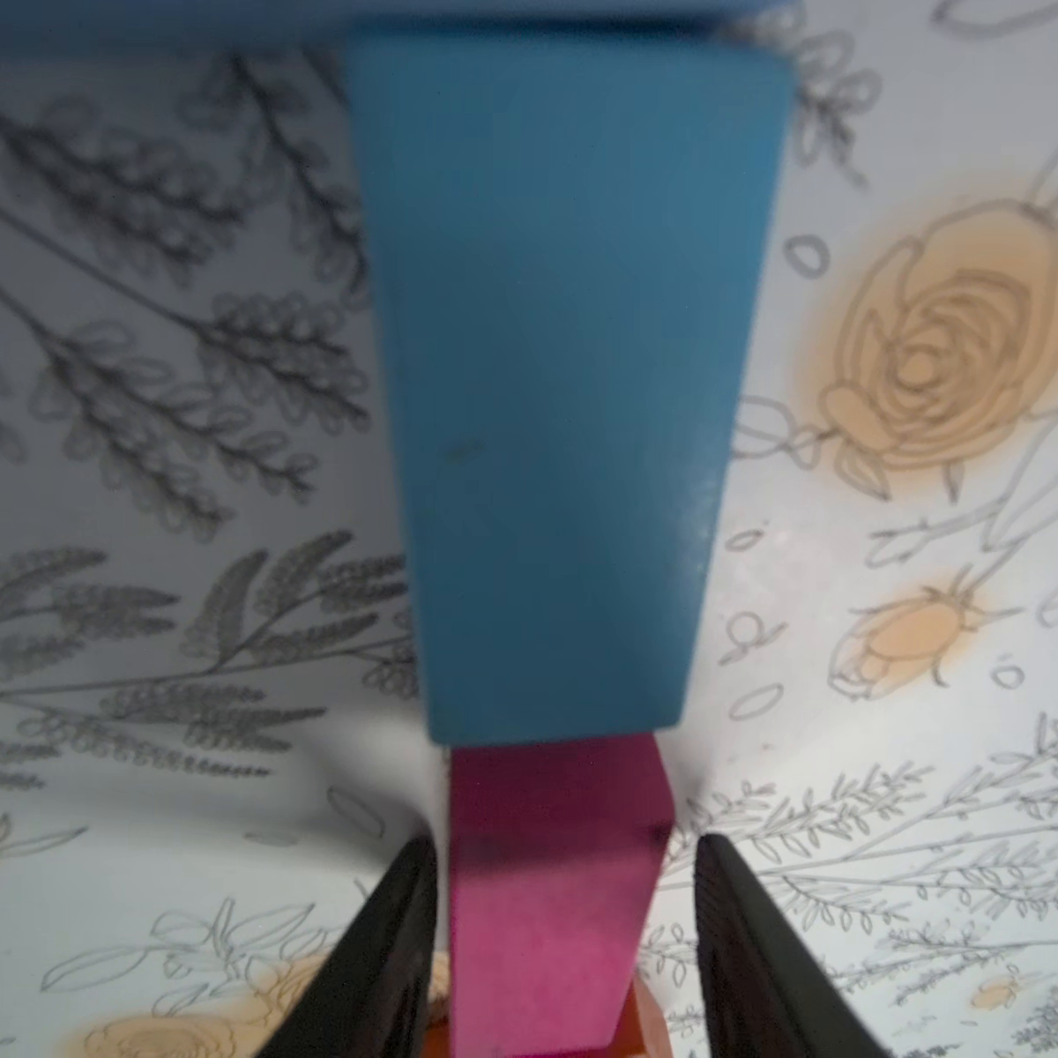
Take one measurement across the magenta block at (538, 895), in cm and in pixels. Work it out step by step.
Actual size ~ 2.7 cm
Edges: (449, 895), (652, 895)
Size in pixels = 652 - 449 = 203 px
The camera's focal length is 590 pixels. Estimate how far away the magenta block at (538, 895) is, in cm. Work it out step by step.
Depth = focal length * actual size / size in pixels = 590 * 2.7 / 203 = 7.8 cm
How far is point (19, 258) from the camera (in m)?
0.049
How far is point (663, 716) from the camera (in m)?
0.064
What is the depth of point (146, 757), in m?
0.078
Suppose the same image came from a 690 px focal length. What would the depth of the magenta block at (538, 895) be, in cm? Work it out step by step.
Depth = focal length * actual size / size in pixels = 690 * 2.7 / 203 = 9.2 cm
